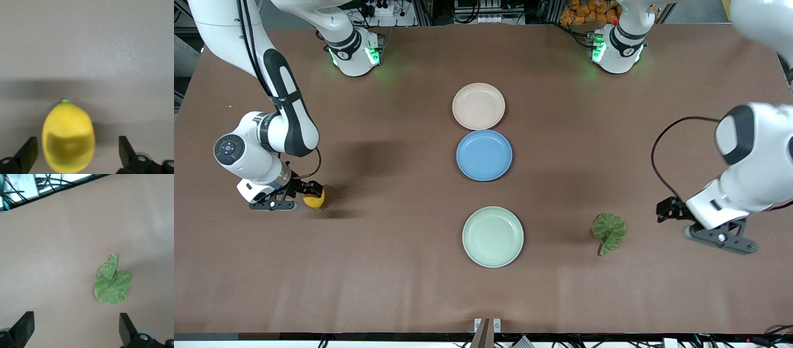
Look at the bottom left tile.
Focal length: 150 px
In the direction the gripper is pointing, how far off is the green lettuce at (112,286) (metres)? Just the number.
0.266
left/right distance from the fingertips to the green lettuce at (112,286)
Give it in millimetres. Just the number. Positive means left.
-88
